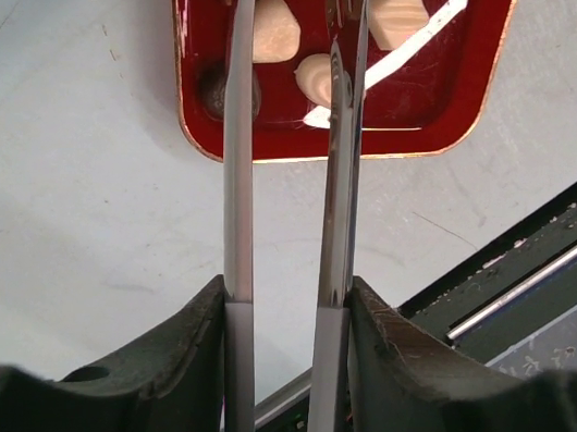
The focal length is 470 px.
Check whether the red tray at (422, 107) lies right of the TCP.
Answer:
Yes
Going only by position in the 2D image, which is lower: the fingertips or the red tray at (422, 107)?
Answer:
The fingertips
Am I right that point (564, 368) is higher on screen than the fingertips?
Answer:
No
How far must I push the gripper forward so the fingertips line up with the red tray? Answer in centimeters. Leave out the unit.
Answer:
14.9
